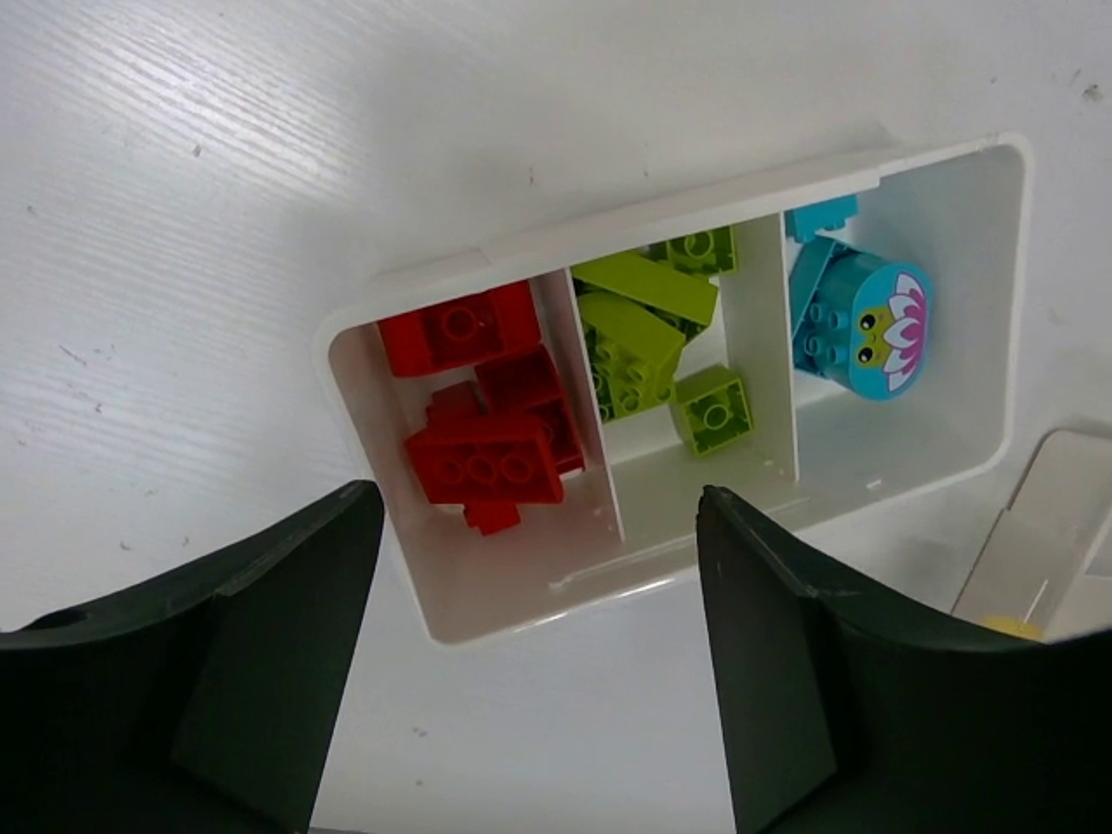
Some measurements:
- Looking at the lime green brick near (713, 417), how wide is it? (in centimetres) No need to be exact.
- Looks like 4 centimetres.
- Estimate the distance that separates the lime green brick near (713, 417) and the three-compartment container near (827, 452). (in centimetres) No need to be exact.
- 6 centimetres or so.
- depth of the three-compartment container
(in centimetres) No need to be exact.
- 33 centimetres.
